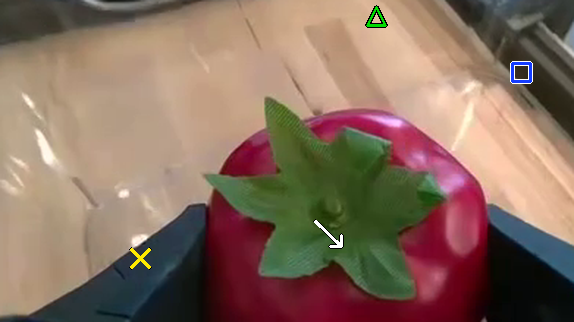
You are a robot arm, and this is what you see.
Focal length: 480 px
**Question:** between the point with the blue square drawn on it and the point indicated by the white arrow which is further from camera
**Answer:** point with the blue square drawn on it

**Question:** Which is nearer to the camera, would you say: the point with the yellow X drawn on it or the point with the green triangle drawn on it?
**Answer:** point with the yellow X drawn on it

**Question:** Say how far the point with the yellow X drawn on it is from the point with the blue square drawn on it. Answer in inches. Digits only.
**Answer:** 9.2

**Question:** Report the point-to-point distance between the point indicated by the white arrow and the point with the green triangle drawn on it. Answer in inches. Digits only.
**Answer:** 9.0

